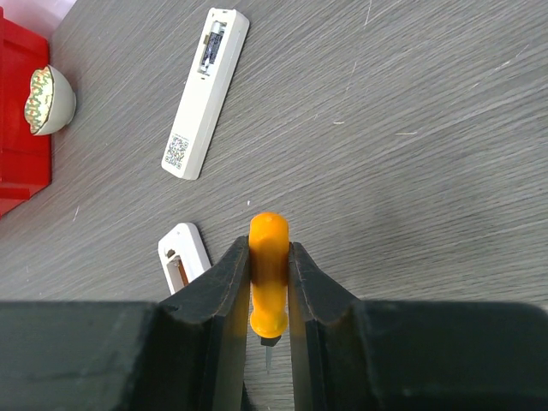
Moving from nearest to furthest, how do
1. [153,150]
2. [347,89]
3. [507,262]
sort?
1. [507,262]
2. [347,89]
3. [153,150]

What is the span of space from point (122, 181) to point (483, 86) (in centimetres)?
36.2

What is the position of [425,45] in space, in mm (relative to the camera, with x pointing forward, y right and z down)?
(201, 91, -96)

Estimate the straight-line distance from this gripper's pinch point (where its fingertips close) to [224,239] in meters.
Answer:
0.144

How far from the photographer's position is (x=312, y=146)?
24.3cm

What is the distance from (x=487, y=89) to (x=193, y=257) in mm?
236

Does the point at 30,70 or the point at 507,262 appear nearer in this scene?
the point at 507,262

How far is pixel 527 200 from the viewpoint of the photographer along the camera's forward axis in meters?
0.166

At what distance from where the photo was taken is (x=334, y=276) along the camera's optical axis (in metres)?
0.225

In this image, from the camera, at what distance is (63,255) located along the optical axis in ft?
1.532

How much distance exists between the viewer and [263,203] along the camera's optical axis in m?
0.265

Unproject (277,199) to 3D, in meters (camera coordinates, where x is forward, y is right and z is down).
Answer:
(0.257, 0.002, -0.005)

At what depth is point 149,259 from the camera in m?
0.349

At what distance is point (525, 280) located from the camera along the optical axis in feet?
0.540

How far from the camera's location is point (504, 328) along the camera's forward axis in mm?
32

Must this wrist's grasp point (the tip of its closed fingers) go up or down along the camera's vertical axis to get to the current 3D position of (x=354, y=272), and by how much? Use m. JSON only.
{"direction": "down", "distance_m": 0.026}

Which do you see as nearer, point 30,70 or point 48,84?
point 48,84

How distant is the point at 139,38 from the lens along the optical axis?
0.391 metres

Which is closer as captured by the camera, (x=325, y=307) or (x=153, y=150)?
(x=325, y=307)

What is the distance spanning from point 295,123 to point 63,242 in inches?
15.72

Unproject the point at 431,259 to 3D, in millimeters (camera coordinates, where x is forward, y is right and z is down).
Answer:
(191, 89, 31)

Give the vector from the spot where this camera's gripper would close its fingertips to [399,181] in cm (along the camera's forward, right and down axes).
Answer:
(5.5, 7.9, -3.3)

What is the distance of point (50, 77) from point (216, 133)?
0.302 m

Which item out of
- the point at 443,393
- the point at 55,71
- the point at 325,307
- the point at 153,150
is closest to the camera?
the point at 443,393

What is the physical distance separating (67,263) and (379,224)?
437 millimetres

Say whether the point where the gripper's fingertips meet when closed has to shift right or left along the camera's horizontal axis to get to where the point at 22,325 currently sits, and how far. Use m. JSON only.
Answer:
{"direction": "left", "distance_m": 0.022}

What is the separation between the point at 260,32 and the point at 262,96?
0.184 feet
